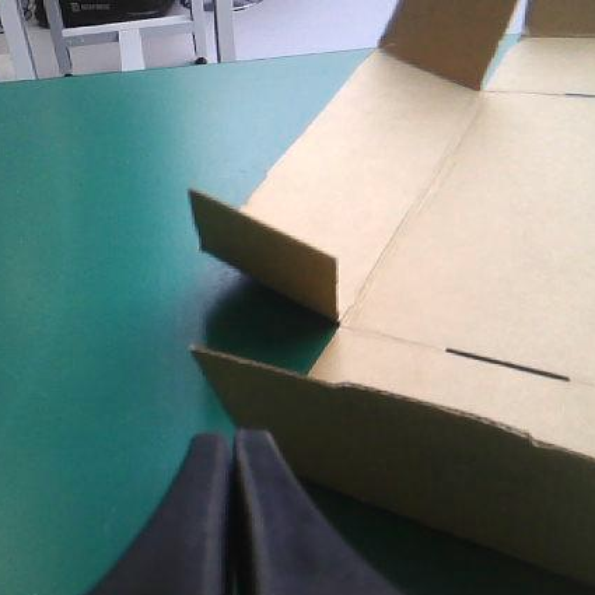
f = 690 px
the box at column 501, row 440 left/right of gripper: right
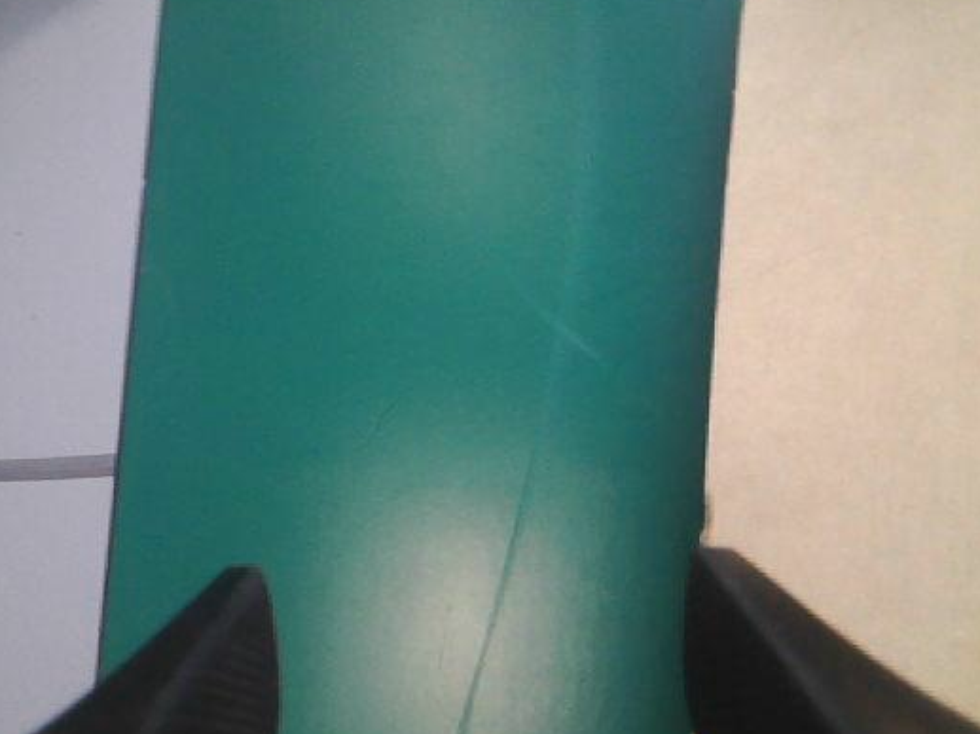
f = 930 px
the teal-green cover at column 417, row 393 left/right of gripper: left
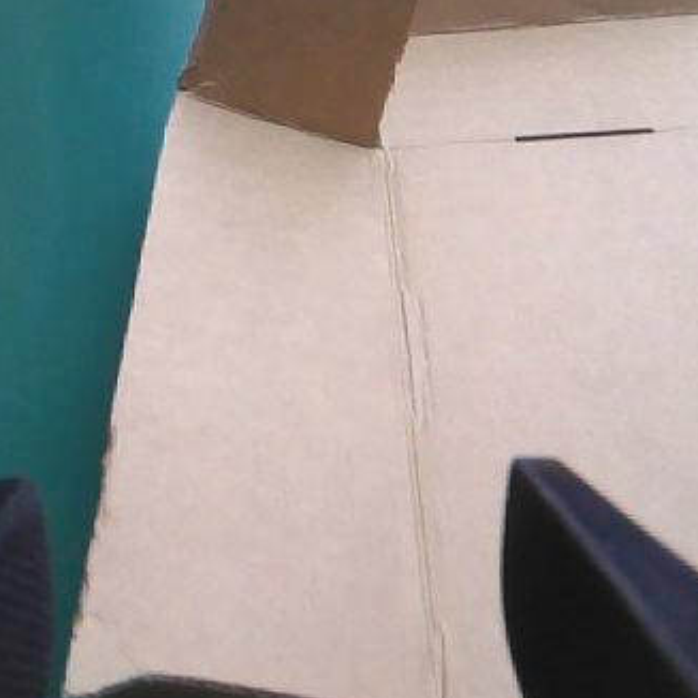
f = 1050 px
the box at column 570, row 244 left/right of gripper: right
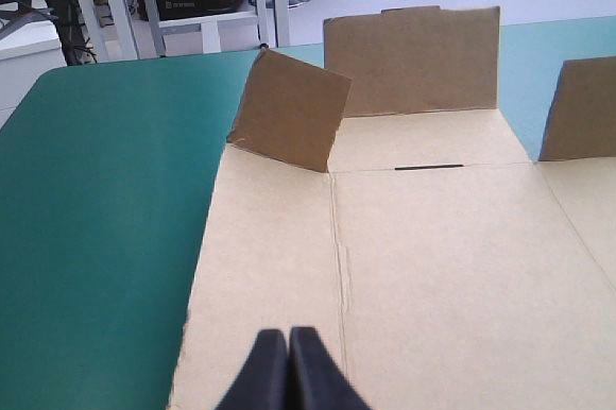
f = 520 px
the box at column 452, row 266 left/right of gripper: right
